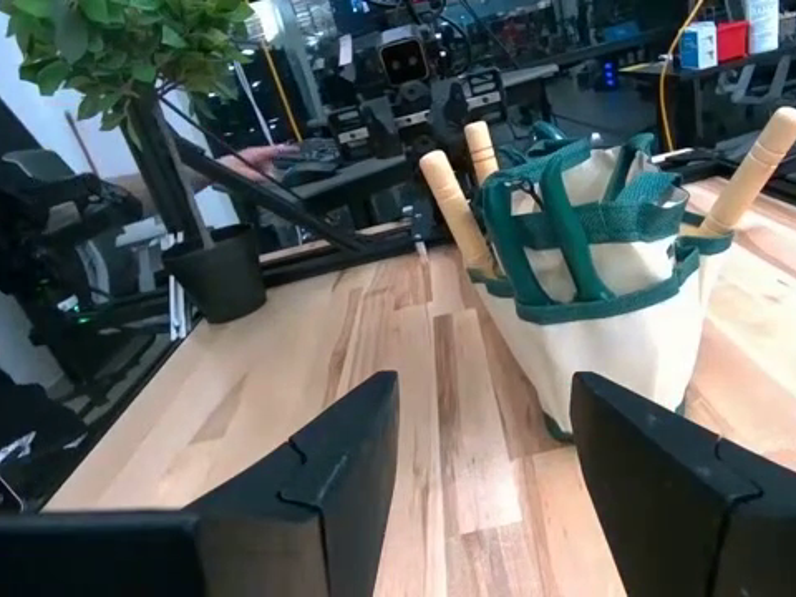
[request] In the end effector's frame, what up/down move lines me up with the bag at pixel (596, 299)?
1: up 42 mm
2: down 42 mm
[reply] 2
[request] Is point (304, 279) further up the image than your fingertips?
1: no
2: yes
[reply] 2
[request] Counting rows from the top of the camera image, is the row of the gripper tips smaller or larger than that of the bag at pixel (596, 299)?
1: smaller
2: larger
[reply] 2
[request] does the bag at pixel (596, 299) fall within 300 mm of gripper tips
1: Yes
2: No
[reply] 1
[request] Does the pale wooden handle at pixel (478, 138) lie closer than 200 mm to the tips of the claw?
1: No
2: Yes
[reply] 1
